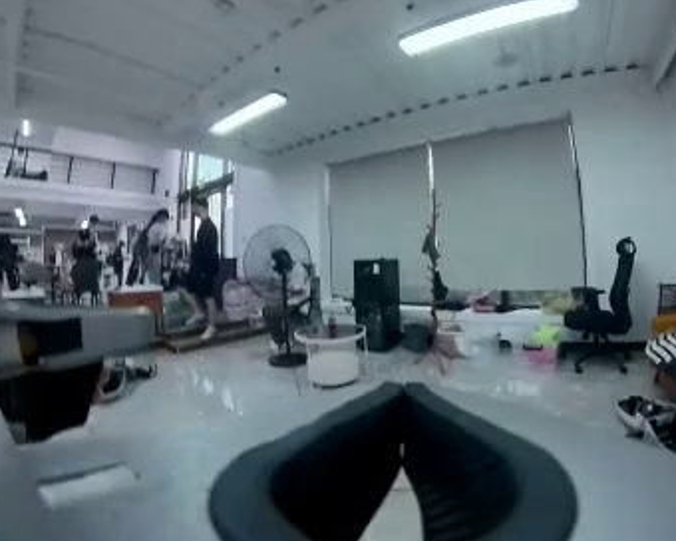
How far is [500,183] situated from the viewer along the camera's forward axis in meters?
3.017

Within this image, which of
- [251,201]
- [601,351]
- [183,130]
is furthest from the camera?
[251,201]

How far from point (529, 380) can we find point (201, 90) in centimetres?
425.3

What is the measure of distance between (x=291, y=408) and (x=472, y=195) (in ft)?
9.502

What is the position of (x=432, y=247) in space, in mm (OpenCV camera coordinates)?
(826, -196, 2564)

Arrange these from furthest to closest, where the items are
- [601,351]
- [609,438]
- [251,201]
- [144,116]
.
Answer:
[251,201], [144,116], [601,351], [609,438]

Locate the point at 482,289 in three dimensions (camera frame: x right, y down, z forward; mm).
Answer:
(1634, 242, 3204)

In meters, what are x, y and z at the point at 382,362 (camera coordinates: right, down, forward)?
(0.428, 0.937, 2.988)

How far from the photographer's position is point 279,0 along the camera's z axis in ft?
5.667

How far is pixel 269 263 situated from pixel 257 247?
0.214 meters

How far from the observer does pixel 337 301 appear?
4.658 metres

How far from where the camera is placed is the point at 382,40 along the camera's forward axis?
2167mm

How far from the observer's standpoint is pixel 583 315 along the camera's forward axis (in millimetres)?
2074

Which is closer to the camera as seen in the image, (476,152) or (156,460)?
(156,460)

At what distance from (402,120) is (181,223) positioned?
19.003ft

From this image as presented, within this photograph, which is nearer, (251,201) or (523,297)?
(523,297)

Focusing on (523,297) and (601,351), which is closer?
(601,351)

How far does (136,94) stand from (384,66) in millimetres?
2743

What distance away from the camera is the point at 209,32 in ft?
6.662

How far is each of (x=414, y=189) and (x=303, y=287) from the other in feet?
6.179

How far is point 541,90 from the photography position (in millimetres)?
2492

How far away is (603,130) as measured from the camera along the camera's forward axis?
2122 millimetres

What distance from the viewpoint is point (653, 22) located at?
112.9cm
